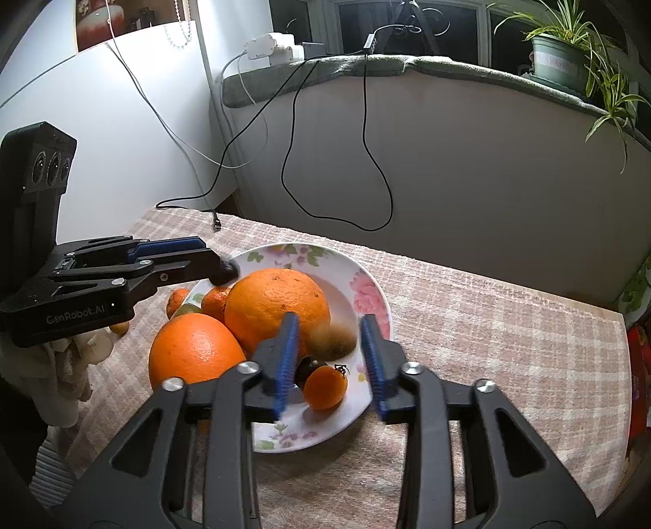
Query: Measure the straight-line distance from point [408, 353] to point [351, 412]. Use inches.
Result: 3.0 in.
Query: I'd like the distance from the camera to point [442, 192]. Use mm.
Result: 451 mm.
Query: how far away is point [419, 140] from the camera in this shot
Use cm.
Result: 39.8 cm.
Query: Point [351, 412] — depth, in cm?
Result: 12.6 cm.
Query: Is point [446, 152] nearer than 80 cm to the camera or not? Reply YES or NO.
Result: YES.
